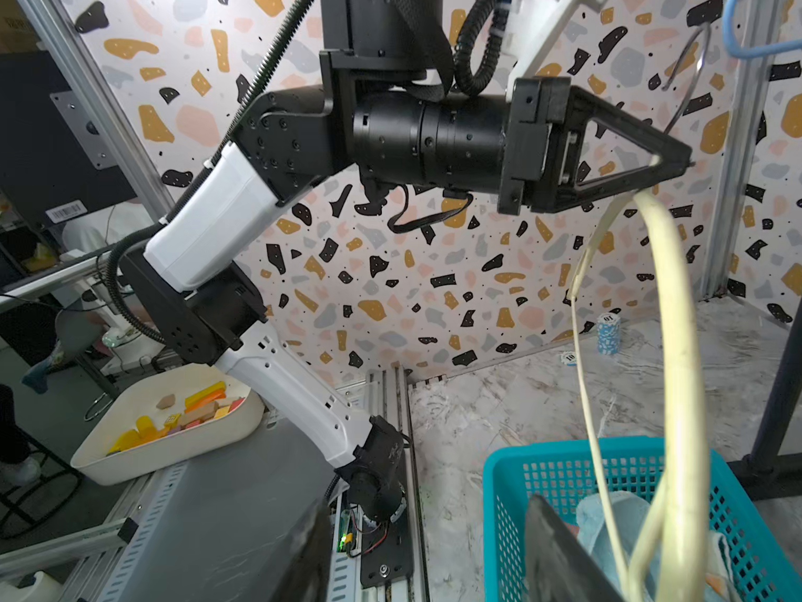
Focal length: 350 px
> Is the tool tip left of the light-blue towel at <630, 507>?
yes
> I need the approach-axis distance from the fingertips to the light-blue towel at <630, 507>. (Unit: cm)
approx. 17.3 cm
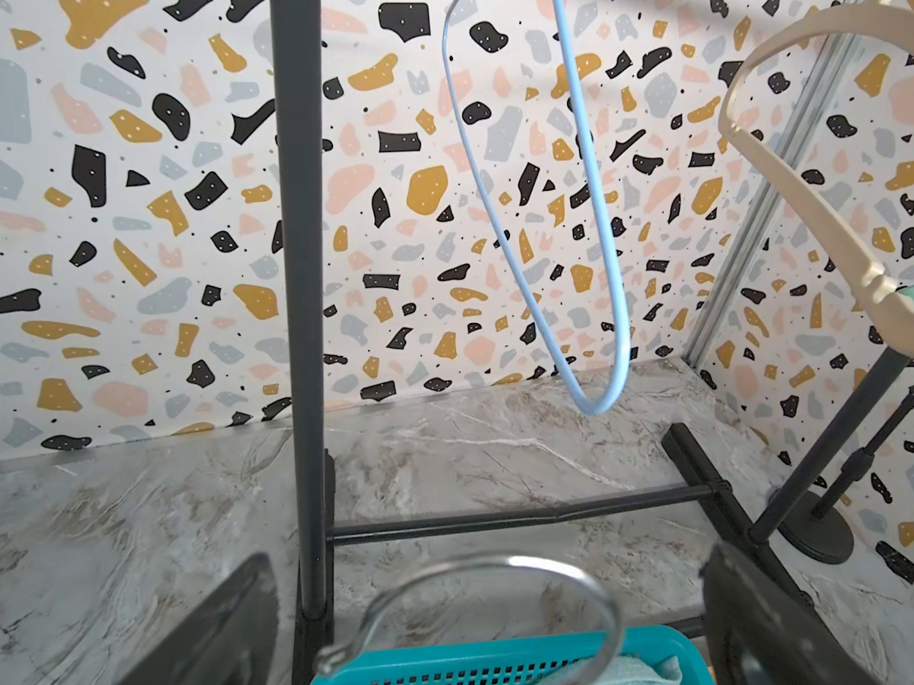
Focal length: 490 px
> I need the approach-axis distance from the fingertips to the teal basket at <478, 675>. (Unit: cm)
approx. 18.0 cm
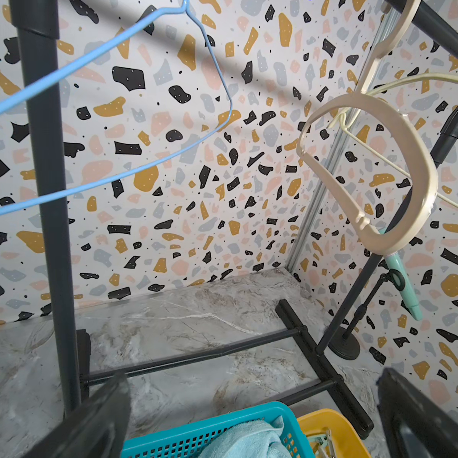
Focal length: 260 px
> I need the approach-axis distance from the fingertips to the blue towel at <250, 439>. (Unit: cm)
approx. 16.9 cm
